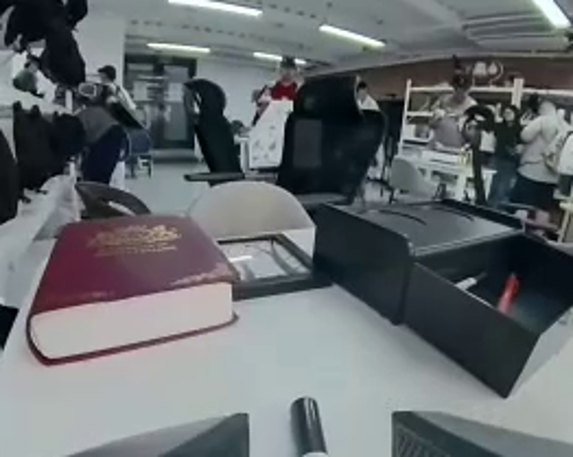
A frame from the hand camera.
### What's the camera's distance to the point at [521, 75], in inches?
The depth is 148.0 inches.

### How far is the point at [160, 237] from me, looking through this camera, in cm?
33.4 centimetres or so.

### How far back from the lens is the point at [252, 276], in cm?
Estimated at 33.9 centimetres.

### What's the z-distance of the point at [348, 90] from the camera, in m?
The point at [348, 90] sits about 1.127 metres away.

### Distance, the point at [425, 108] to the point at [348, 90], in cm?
Close to 426.1 centimetres.

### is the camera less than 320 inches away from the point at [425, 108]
yes

